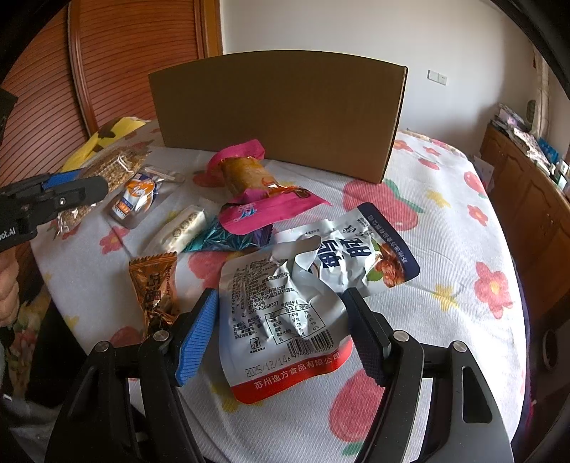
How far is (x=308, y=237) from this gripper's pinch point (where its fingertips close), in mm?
41

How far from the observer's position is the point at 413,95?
1.269m

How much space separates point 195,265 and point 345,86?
7.16 inches

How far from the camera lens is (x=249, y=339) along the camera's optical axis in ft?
0.296

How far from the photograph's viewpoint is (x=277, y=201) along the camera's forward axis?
0.140 metres

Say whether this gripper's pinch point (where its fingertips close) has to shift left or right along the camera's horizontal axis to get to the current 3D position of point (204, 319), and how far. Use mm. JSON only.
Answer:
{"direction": "left", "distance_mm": 35}

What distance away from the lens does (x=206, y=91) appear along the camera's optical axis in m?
0.192

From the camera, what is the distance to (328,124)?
7.02 inches

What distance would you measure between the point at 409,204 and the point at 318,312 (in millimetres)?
152

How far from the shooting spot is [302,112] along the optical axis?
178 mm

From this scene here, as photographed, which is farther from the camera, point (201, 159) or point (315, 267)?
point (201, 159)

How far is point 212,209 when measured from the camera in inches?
6.41

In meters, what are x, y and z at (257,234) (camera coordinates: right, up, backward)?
(-0.014, 0.001, -0.140)

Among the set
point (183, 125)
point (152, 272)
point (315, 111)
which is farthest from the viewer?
point (183, 125)

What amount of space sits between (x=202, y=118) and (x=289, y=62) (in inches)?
4.96

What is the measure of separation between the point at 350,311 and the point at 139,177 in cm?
23.3

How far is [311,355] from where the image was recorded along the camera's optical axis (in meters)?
0.085

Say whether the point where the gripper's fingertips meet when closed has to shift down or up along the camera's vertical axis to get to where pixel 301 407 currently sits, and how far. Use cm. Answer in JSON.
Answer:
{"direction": "down", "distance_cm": 4.5}

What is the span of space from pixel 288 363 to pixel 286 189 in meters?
0.111

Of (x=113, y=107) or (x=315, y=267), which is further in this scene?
(x=113, y=107)

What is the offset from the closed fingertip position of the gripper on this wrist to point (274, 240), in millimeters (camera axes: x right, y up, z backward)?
(-4, 33, -10)

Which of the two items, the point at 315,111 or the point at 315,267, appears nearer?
the point at 315,267

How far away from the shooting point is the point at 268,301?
0.099 m

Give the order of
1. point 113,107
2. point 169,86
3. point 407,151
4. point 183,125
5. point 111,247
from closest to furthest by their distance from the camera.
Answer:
1. point 111,247
2. point 169,86
3. point 183,125
4. point 407,151
5. point 113,107

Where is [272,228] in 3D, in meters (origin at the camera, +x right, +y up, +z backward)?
(-0.005, 0.005, -0.148)

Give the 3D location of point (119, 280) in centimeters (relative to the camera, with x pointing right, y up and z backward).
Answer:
(-11.7, -3.3, -12.7)
